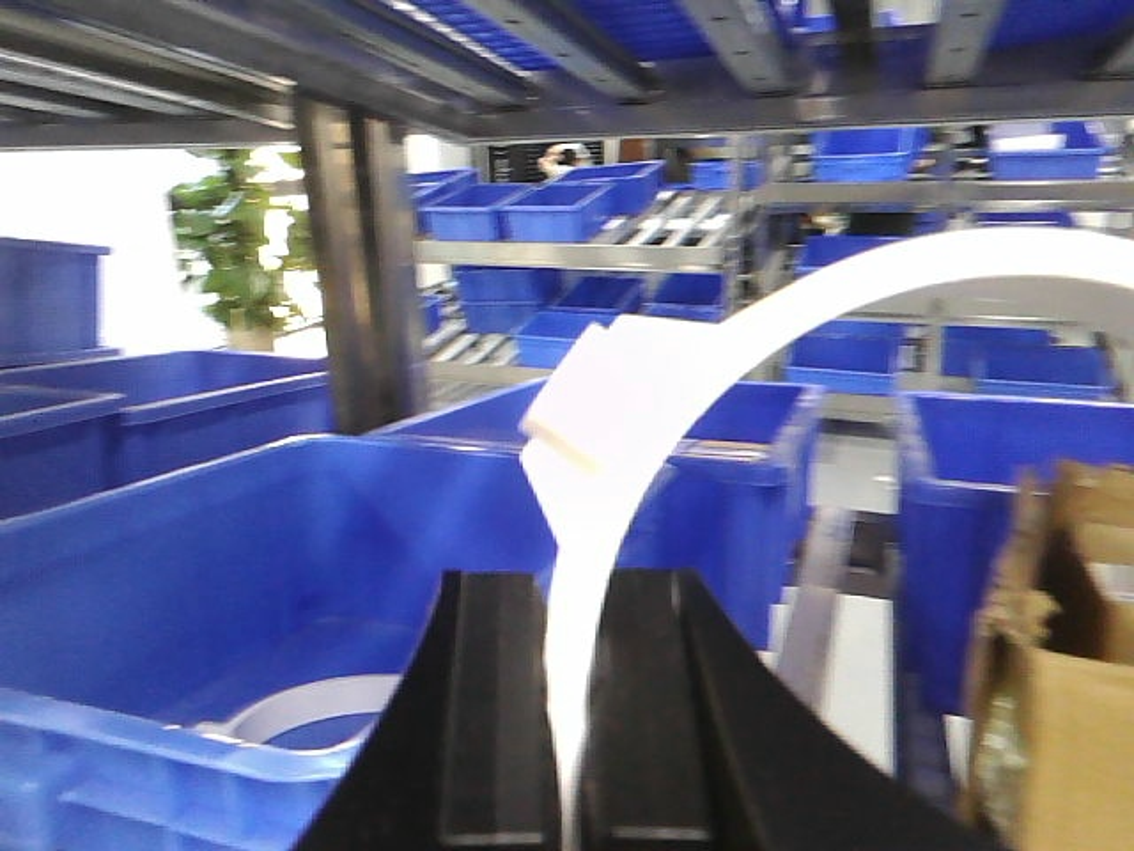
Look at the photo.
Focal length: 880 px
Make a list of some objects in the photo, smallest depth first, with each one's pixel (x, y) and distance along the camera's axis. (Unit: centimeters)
large blue plastic bin: [144, 614], 56.9 cm
large blue plastic bin: [730, 504], 64.5 cm
blue storage bin: [54, 444], 74.6 cm
blue storage bin: [183, 408], 85.3 cm
blue storage bin: [963, 458], 94.9 cm
blue storage bin: [48, 289], 118.9 cm

